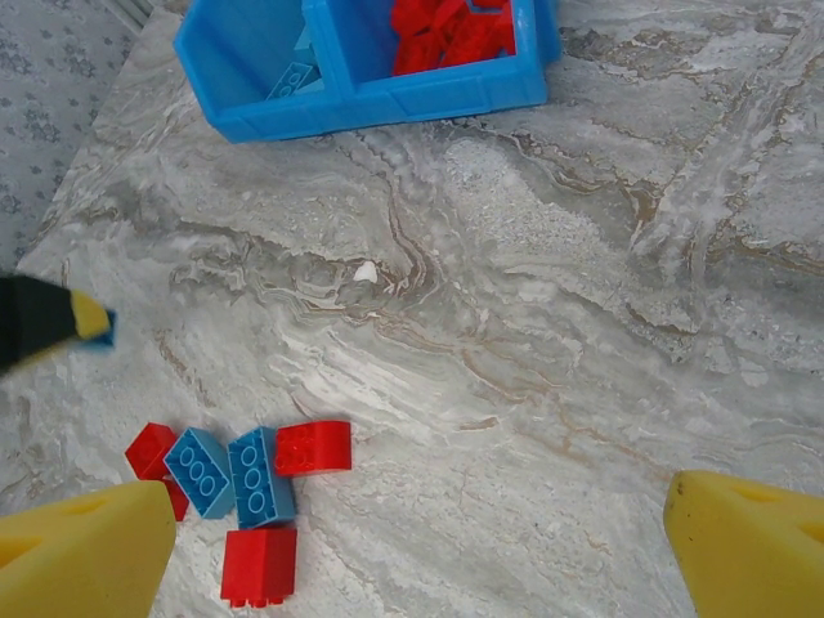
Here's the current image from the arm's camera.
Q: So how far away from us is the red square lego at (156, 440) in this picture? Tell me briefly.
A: The depth is 38.3 centimeters.
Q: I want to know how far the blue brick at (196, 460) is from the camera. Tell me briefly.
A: Close to 36.2 centimeters.
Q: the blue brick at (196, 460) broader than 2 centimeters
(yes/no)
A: yes
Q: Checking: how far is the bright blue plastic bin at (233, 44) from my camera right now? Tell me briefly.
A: Around 46.7 centimeters.
